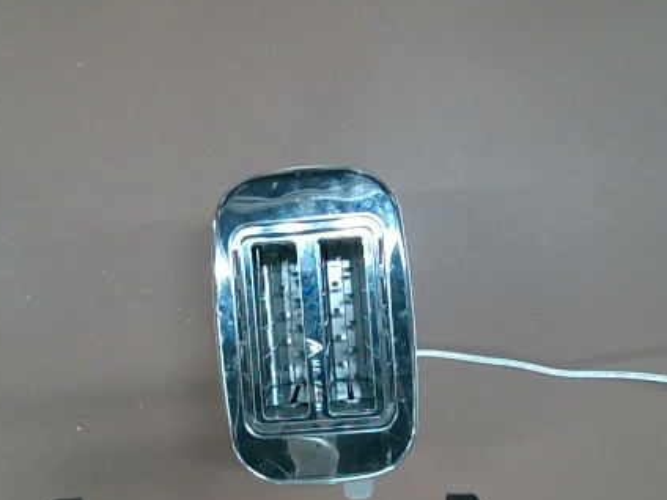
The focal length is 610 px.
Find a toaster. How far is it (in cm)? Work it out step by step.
Position in the image: (316, 327)
Edge pixels: (303, 168), (327, 481)
Span in the image = √((327 − 303)² + (481 − 168)²) = 314 px
Actual span ≈ 24.7 cm
Distance from the camera = focal length × actual span / span in the image = 610 × 24.7 / 314 = 48.0 cm
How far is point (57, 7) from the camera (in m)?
0.669
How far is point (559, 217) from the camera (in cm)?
64.7
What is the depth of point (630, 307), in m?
0.644
